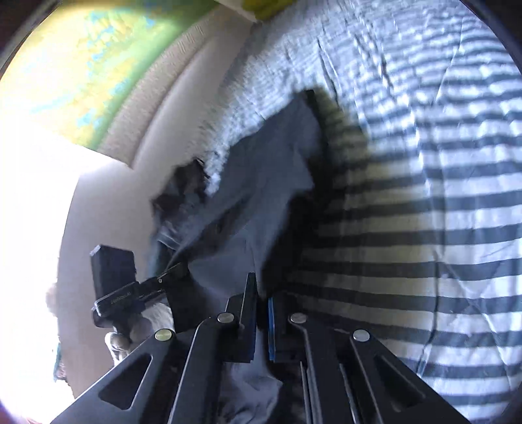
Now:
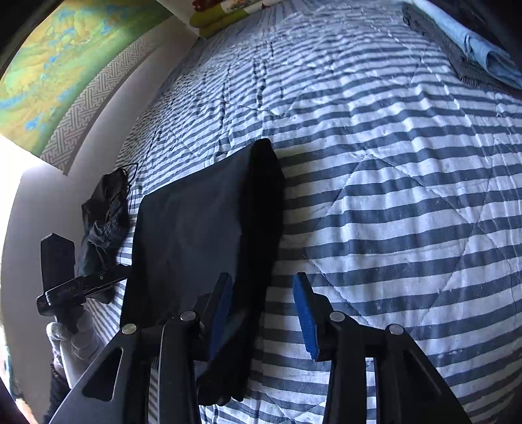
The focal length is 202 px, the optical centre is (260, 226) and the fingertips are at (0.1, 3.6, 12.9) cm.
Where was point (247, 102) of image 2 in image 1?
[368, 81]
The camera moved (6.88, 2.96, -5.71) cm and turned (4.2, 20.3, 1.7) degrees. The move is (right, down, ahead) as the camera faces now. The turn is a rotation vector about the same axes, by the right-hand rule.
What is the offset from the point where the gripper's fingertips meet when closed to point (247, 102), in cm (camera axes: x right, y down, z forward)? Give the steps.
In image 1: (368, 81)
Lens distortion: too large to triangulate
Estimated depth ≈ 24.3 cm
Right of the camera ≈ -1.9 cm
Down from the camera ≈ -17.2 cm
From the fingertips = (right, down, depth) − fingertips = (-1.9, -17.2, 24.3) − (0.1, 3.6, 12.9) = (-2.0, -20.8, 11.4) cm
Would closing now pinch that exact spot? no
